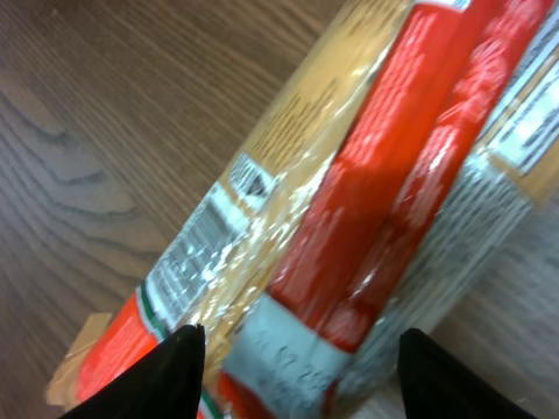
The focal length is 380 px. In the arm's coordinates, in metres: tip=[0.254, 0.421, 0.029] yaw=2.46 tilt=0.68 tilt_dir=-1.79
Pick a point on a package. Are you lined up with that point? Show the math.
Package: pixel (508, 179)
Spot straight below the gripper: (303, 346)
Gap right in the picture ≈ 0.050 m
Gap up in the picture ≈ 0.041 m
Picture right, in the arm's axes = (cos(yaw), sin(yaw)) = (cos(2.46), sin(2.46)) = (-0.777, 0.630)
Picture up, in the arm's axes = (-sin(yaw), cos(yaw)) = (-0.630, -0.777)
Move = gap right * picture right + gap up * picture up = 0.050 * (-0.777, 0.630) + 0.041 * (-0.630, -0.777) = (-0.065, 0.000) m
Target = tip + move = (0.254, 0.421) + (-0.065, 0.000) = (0.189, 0.421) m
Length of the move = sqrt((-0.065)^2 + 0.000^2) = 0.065 m
Lined up (within 0.02 m)? 0.065 >= 0.02, so no
